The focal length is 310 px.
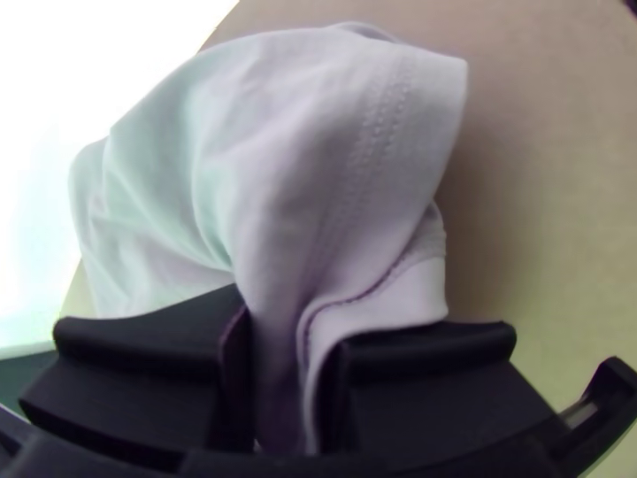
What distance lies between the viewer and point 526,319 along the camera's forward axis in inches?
3.72

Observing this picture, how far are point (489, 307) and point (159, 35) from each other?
26.4 centimetres

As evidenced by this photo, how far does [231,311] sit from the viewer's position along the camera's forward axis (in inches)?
2.54

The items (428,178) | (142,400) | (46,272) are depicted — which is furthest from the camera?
(46,272)

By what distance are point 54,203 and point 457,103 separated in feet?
1.33

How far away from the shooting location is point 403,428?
0.03 m

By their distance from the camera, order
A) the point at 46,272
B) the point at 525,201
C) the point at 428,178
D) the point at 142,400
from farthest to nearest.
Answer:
the point at 46,272, the point at 525,201, the point at 428,178, the point at 142,400

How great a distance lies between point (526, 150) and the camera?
3.44 inches

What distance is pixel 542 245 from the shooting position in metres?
0.09

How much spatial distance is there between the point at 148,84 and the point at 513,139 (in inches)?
10.18

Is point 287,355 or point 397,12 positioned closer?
point 287,355

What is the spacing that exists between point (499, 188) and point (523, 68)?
1.85 inches

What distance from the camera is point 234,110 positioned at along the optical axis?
8.3 centimetres

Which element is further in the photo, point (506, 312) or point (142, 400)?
point (506, 312)

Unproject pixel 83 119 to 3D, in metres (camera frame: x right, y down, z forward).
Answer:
(-0.208, -0.101, 0.195)

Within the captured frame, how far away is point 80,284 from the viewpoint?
388mm

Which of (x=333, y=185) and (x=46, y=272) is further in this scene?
(x=46, y=272)

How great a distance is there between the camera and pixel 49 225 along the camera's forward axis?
0.958ft

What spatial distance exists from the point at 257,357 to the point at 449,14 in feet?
0.46

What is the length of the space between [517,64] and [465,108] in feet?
0.10

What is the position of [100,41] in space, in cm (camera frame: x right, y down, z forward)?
(-15.5, -14.0, 14.1)

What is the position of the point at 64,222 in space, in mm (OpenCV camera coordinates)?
(-339, -11, 303)

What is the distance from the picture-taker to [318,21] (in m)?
0.12
